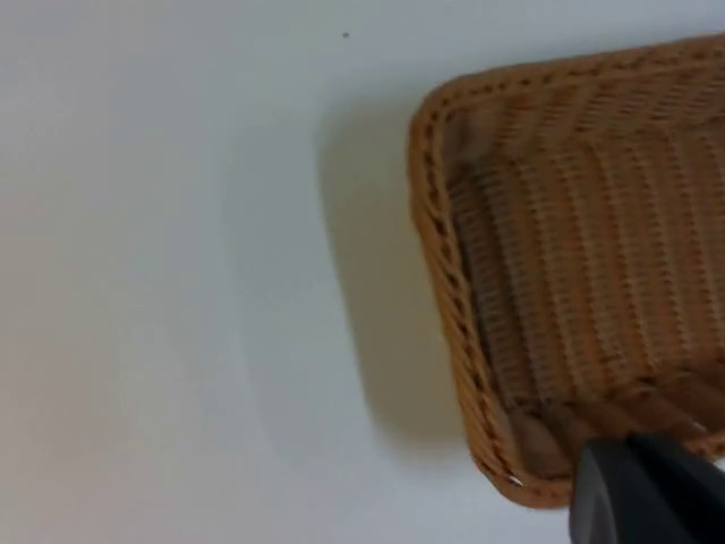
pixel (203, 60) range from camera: 0.375m.
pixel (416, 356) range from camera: 0.376m.
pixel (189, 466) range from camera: 0.347m.
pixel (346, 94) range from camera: 0.385m.
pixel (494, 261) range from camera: 0.379m.
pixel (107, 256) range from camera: 0.353m.
